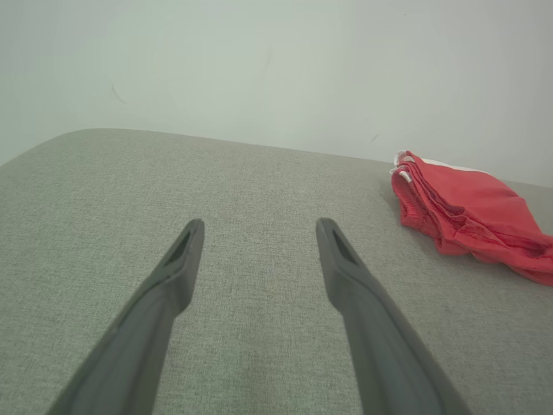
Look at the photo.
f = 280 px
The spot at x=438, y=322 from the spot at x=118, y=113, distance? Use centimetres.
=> 68.9 cm.
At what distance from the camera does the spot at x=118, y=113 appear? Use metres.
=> 0.610 m.
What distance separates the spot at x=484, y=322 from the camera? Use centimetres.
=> 22.7 cm.
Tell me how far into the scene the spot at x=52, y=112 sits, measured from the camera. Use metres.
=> 0.596 m.
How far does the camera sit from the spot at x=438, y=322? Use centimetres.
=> 22.0 cm.
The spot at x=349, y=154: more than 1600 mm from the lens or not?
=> No.
